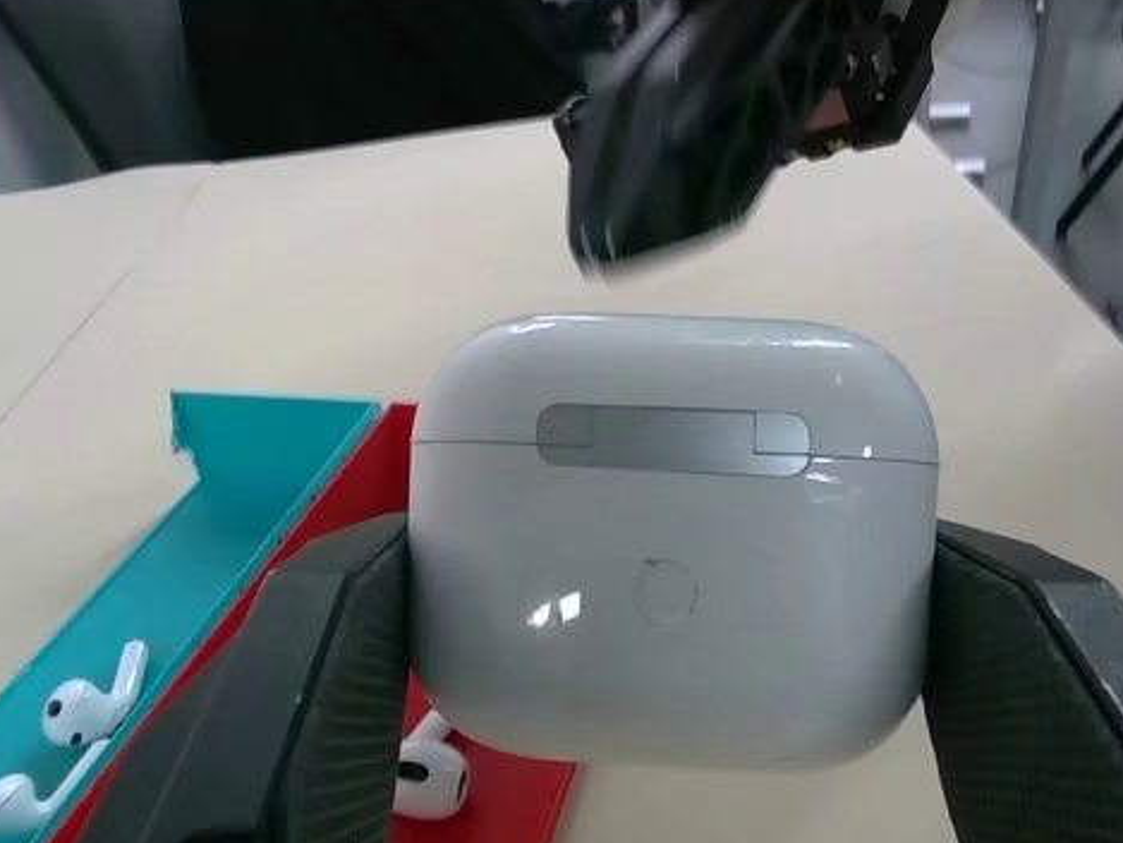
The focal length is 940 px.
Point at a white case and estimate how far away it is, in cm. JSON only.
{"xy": [671, 542], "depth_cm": 8.9}
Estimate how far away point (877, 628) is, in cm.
8.8
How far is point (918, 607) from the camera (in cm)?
9.1
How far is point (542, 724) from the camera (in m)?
0.093
